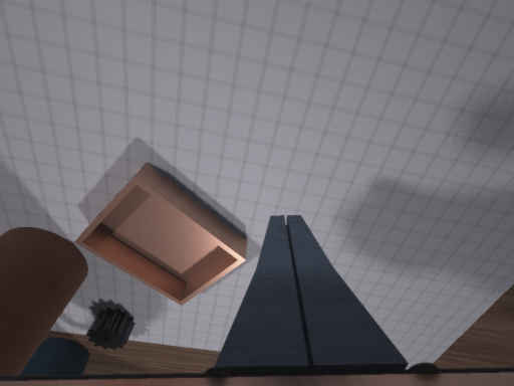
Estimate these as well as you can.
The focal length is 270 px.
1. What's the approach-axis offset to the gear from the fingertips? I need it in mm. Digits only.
69
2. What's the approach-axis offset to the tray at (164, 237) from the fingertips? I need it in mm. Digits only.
90
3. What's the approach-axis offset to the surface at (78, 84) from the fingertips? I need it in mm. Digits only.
98
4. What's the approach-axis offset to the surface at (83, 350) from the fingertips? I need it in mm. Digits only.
86
